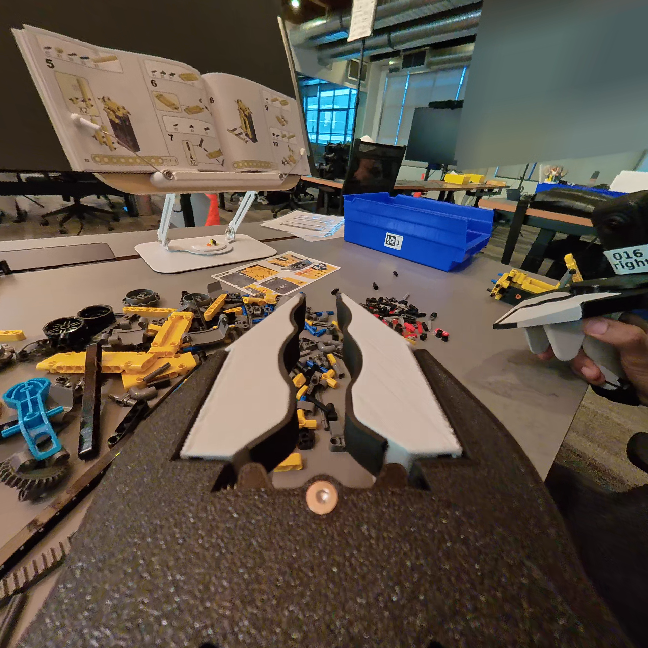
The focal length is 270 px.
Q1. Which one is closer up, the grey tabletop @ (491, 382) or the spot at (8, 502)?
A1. the spot at (8, 502)

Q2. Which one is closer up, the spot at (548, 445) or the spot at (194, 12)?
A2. the spot at (548, 445)

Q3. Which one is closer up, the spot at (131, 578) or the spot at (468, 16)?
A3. the spot at (131, 578)

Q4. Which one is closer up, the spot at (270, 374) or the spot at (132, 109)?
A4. the spot at (270, 374)

